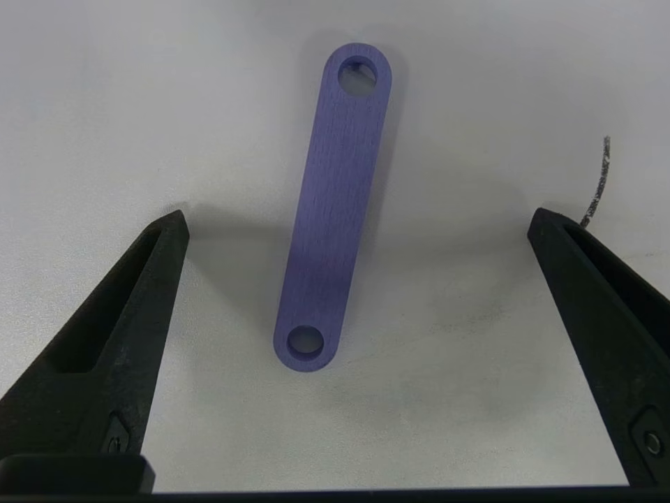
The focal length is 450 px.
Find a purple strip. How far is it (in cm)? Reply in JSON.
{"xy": [349, 119], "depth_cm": 11.7}
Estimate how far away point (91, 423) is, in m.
0.07
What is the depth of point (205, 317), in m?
0.13
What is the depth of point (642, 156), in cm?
12.5
